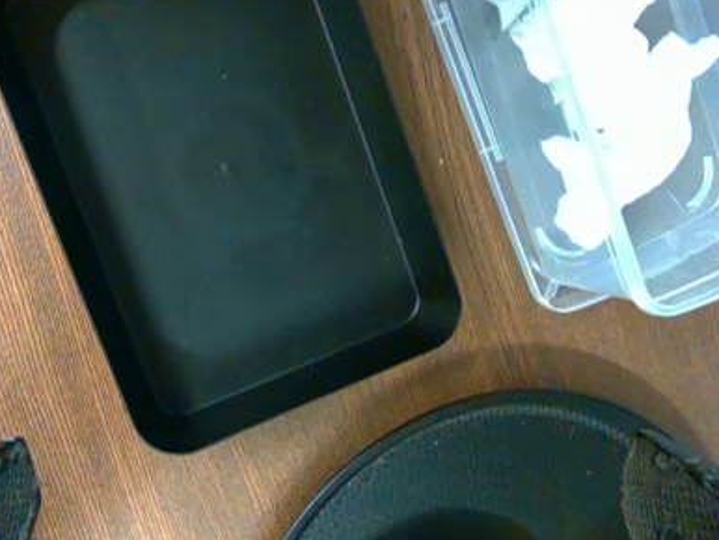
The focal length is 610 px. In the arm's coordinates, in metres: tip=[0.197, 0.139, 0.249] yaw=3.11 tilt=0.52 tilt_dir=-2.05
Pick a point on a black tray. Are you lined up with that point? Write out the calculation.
Black tray: pixel (174, 28)
Spot straight below the gripper: (223, 314)
Gap right in the image ≈ -0.029 m
Gap up in the image ≈ 0.160 m
Image right, in the arm's axes = (cos(yaw), sin(yaw)) = (cos(3.11), sin(3.11)) = (-1.000, 0.032)
Image up, in the arm's axes = (-sin(yaw), cos(yaw)) = (-0.032, -1.000)
Move = gap right · image right + gap up · image up = -0.029 · (-1.000, 0.032) + 0.160 · (-0.032, -1.000) = (0.024, -0.161) m
Goal = tip + move = (0.197, 0.139) + (0.024, -0.161) = (0.221, -0.022) m
Length of the move = √(0.024² + (-0.161)²) = 0.163 m
Lined up (within 0.02 m)? 0.163 ≥ 0.02, so no
